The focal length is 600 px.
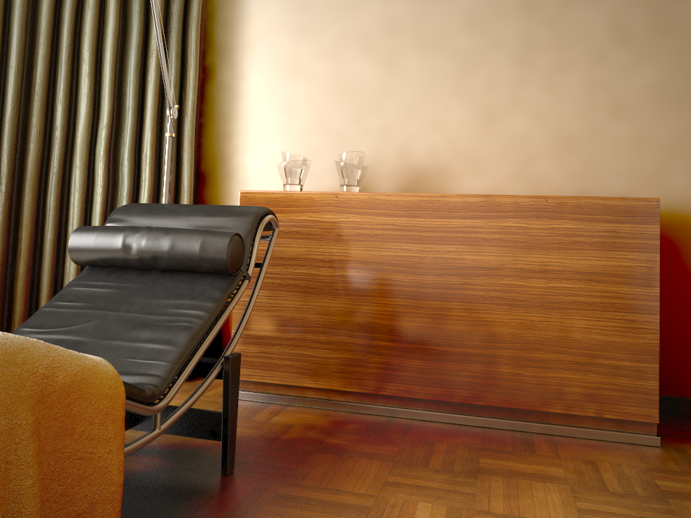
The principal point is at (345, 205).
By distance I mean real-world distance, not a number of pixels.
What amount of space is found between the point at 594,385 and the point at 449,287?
2.06ft

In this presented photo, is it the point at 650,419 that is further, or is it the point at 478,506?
the point at 650,419

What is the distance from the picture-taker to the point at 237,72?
3.14m

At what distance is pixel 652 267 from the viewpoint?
2176 millimetres

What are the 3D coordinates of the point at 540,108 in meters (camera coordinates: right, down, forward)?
(0.90, -0.44, 2.74)

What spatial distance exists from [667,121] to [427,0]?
1228 mm

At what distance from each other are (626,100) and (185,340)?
216cm

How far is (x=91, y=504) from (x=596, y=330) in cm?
179

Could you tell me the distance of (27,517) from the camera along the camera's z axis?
36.5 inches

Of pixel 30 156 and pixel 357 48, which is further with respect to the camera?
pixel 357 48

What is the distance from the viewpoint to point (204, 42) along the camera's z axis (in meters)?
3.20

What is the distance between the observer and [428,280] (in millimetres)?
2372

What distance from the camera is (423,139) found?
2867mm

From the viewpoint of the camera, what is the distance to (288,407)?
2.45 metres

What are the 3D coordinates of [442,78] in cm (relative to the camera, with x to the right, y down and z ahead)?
(47, -61, 287)

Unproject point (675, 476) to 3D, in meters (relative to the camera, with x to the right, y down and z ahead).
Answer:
(1.02, 0.84, 1.85)

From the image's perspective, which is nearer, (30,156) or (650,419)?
(650,419)

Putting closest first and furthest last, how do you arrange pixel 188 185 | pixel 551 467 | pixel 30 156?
pixel 551 467, pixel 30 156, pixel 188 185

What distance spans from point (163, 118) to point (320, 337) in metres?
1.31

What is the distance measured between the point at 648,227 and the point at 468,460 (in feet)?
3.50

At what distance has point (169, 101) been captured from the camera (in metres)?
2.39

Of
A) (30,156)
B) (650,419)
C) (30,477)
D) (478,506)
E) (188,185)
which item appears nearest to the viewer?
(30,477)

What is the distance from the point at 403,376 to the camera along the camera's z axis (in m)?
2.37
